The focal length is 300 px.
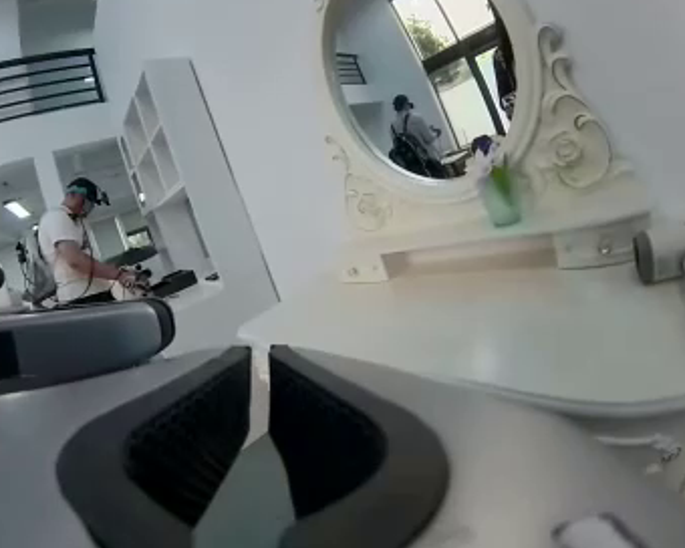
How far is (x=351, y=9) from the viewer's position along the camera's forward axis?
1.962 ft

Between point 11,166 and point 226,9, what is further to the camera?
point 11,166

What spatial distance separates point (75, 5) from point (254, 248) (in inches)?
162.97

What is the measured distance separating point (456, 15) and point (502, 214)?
1.379ft

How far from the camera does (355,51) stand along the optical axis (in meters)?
0.669

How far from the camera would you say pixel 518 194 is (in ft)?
1.815

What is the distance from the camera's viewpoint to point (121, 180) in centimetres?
291.7

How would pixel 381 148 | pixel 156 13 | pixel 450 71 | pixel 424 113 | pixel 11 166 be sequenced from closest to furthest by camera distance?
pixel 450 71 < pixel 424 113 < pixel 381 148 < pixel 156 13 < pixel 11 166

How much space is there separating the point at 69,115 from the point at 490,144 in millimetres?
3530

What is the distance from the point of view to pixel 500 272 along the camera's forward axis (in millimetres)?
625

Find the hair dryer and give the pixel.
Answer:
(665,260)

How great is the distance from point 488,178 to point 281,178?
0.755 metres

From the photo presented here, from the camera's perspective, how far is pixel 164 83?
101.2 cm

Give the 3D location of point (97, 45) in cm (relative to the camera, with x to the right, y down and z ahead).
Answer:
(-235.2, -218.7, 179.0)

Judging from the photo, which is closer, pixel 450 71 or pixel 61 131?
pixel 450 71

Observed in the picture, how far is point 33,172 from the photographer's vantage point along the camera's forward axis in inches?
80.62

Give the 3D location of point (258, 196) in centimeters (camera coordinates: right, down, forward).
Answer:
(-34.8, -32.2, 122.5)

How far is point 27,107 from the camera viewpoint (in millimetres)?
1676
